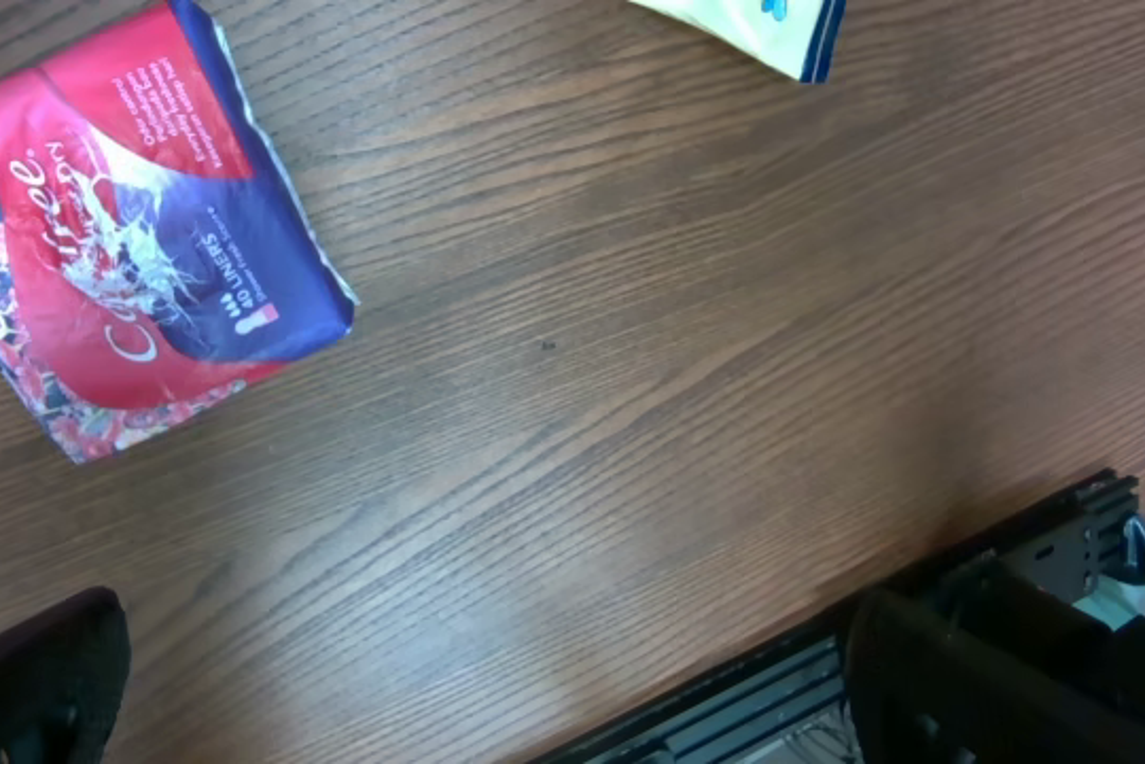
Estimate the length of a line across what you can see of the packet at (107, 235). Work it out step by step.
Real span ≈ 12.6 cm
Edge pixels: (25, 71), (196, 413)
Apparent span = √((196 - 25)² + (413 - 71)²) = 382 px
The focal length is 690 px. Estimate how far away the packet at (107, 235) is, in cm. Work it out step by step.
Depth = focal length · real span / apparent span = 690 · 12.6 / 382 = 22.8 cm
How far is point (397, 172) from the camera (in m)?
0.311
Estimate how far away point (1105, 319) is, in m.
0.448
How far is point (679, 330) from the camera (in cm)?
37.0
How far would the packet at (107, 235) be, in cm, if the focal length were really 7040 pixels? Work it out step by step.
Depth = focal length · real span / apparent span = 7040 · 12.6 / 382 = 232.2 cm
